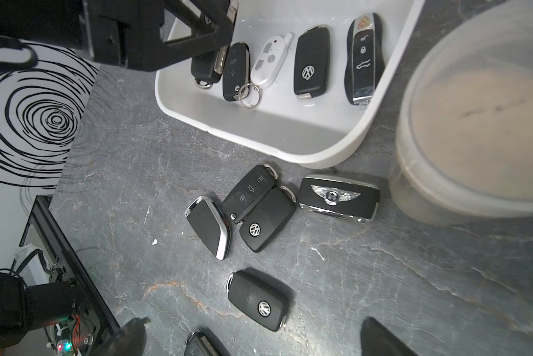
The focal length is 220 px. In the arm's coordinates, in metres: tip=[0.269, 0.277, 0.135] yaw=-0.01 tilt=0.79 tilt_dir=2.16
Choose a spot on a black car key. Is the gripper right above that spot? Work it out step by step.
Black car key: pixel (252, 295)
Where the gripper would land: (322, 277)
Gap right in the image ≈ -0.065 m
Gap up in the image ≈ -0.020 m
Image right, in the arm's axes = (cos(yaw), sin(yaw)) = (cos(-0.01), sin(-0.01)) = (1.000, -0.010)
Image up, in the arm's axes = (-sin(yaw), cos(yaw)) = (0.010, 1.000)
Move = gap right · image right + gap up · image up = -0.065 · (1.000, -0.010) + (-0.020) · (0.010, 1.000) = (-0.065, -0.019) m
New position = tip + move = (0.269, 0.277) + (-0.065, -0.019) = (0.204, 0.258) m
Distance to move = √((-0.065)² + (-0.019)²) = 0.068 m
Lined up (within 0.02 m)? 0.068 ≥ 0.02, so no
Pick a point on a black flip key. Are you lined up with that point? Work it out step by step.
Black flip key: pixel (267, 219)
Where the gripper would land: (322, 277)
Gap right in the image ≈ -0.049 m
Gap up in the image ≈ 0.050 m
Image right, in the arm's axes = (cos(yaw), sin(yaw)) = (cos(-0.01), sin(-0.01)) = (1.000, -0.010)
Image up, in the arm's axes = (-sin(yaw), cos(yaw)) = (0.010, 1.000)
Move = gap right · image right + gap up · image up = -0.049 · (1.000, -0.010) + 0.050 · (0.010, 1.000) = (-0.049, 0.050) m
New position = tip + move = (0.269, 0.277) + (-0.049, 0.050) = (0.220, 0.327) m
Distance to move = √((-0.049)² + 0.050²) = 0.070 m
Lined up (within 0.02 m)? 0.070 ≥ 0.02, so no
